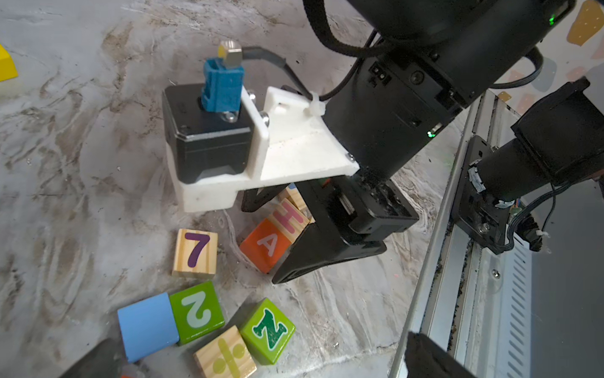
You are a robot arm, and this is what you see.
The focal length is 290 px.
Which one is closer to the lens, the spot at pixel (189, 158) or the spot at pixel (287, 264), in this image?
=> the spot at pixel (189, 158)
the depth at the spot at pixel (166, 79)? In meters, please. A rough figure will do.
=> 0.28 metres
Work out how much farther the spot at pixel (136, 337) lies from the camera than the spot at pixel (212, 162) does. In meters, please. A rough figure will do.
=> 0.05 metres
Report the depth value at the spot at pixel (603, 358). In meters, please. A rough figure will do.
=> 0.38 metres
